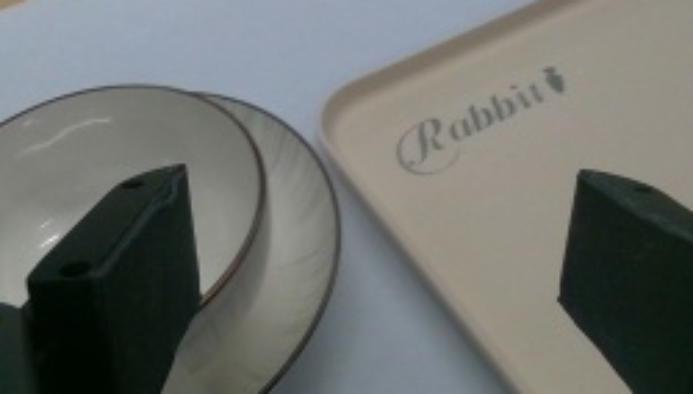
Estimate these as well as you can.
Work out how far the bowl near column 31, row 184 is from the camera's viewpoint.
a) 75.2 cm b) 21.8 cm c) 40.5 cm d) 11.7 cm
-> b
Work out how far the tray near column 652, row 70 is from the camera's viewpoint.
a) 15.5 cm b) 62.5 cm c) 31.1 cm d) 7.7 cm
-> c
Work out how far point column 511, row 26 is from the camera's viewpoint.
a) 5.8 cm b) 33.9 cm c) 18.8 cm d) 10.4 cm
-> b
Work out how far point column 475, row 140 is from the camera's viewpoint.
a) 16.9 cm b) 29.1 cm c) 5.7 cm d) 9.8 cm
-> b
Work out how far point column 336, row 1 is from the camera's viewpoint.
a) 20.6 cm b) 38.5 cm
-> b
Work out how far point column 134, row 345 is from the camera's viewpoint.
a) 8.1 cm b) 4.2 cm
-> a
